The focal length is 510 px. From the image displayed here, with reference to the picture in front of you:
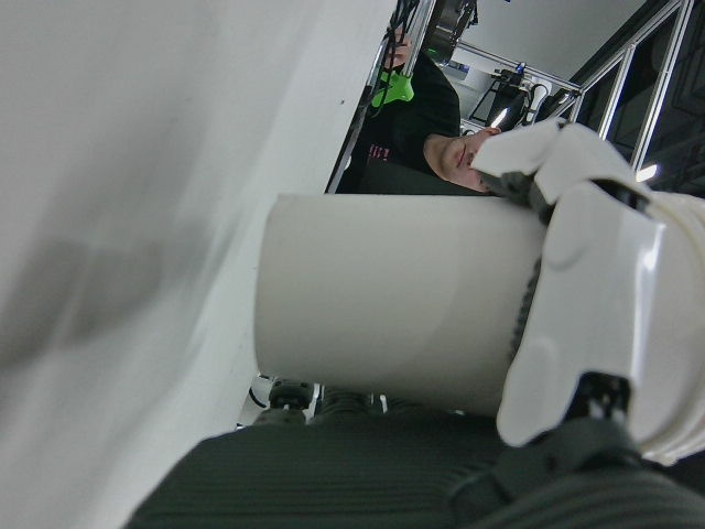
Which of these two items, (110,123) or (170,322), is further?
(170,322)

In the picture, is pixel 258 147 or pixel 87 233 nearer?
pixel 87 233

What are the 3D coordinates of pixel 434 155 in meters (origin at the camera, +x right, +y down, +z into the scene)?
(0.217, -0.302, 1.375)

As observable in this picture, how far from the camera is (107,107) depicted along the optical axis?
0.112 m

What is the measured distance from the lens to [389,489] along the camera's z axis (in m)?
0.080

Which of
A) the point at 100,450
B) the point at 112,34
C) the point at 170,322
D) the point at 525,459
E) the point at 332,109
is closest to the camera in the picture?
the point at 525,459

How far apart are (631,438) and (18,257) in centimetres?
11.2

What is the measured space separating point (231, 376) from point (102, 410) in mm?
216

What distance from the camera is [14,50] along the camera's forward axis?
8.2 cm

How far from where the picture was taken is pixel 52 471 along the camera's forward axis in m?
0.149

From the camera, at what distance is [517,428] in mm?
81

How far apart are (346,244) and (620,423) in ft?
0.214

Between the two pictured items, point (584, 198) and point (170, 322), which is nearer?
point (584, 198)

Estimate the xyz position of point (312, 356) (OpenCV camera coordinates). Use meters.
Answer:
(-0.009, 0.020, 0.116)

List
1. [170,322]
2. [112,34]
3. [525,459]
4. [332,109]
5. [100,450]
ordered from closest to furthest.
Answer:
[525,459]
[112,34]
[100,450]
[170,322]
[332,109]

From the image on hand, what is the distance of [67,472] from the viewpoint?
160 mm

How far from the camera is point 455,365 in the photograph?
11.1 cm

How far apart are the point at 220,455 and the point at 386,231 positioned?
0.191ft

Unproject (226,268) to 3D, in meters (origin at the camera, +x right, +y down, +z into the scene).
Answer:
(-0.064, 0.000, 0.258)

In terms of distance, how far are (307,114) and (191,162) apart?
0.525 ft

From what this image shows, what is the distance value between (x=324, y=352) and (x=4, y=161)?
7.1cm

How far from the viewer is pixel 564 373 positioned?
0.078 metres

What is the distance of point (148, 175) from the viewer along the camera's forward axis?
142 millimetres
